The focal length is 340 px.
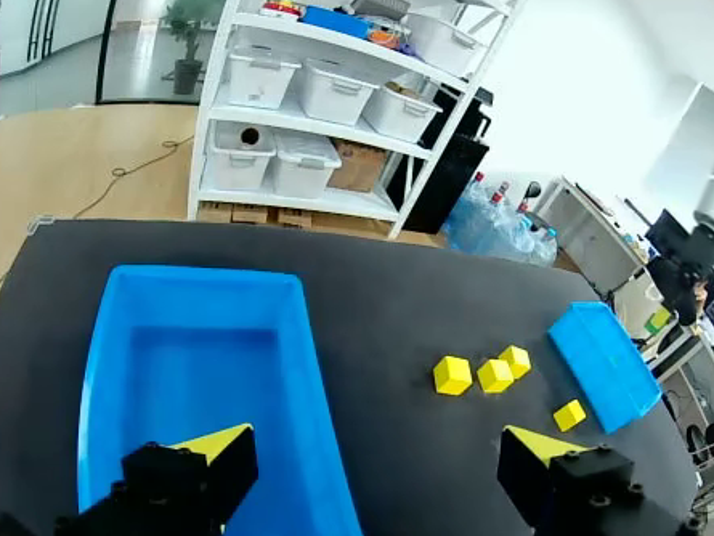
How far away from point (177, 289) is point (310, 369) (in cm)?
13.5

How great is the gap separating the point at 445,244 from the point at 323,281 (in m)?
1.761

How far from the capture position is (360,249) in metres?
0.483

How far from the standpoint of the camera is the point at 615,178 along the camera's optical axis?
236.5 cm

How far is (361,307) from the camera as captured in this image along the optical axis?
39.7 centimetres

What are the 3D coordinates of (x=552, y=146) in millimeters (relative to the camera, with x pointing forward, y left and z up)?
(2138, -1450, 964)

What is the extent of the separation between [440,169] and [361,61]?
2.437 ft

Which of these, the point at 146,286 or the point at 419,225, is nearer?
the point at 146,286

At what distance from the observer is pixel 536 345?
47.7 cm

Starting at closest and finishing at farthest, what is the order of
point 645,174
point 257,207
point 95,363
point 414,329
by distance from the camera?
point 95,363 → point 414,329 → point 257,207 → point 645,174

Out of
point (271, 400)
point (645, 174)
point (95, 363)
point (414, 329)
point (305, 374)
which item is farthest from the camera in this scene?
point (645, 174)

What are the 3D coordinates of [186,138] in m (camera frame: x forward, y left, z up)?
(1.918, 1.119, 0.876)

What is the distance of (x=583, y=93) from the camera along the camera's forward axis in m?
1.833

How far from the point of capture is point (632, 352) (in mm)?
469

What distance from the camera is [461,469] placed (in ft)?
0.912

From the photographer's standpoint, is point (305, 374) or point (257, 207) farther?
point (257, 207)

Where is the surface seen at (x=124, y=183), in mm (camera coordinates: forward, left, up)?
(1433, 1218, 477)

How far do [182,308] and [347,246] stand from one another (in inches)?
10.08

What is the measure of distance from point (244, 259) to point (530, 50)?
2230mm

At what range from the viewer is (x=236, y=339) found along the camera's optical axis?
303 millimetres

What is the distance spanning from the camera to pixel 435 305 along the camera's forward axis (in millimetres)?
454

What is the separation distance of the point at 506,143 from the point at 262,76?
167.4 centimetres

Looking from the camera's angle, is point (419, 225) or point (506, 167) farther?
point (506, 167)
